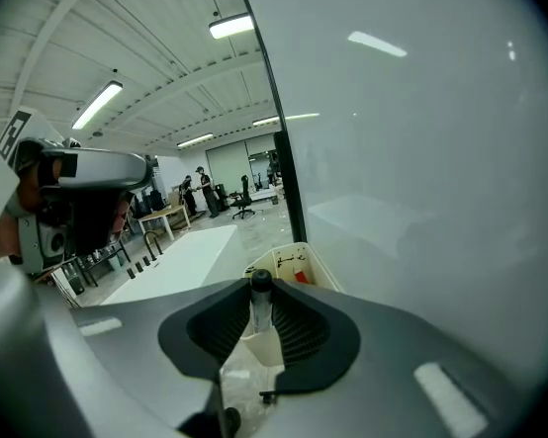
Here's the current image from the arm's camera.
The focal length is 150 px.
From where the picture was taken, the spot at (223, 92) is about 7.5 ft away.
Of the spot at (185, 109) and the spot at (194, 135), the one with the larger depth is the spot at (194, 135).
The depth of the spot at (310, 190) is 0.6 ft.
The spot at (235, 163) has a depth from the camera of 13.5 ft.
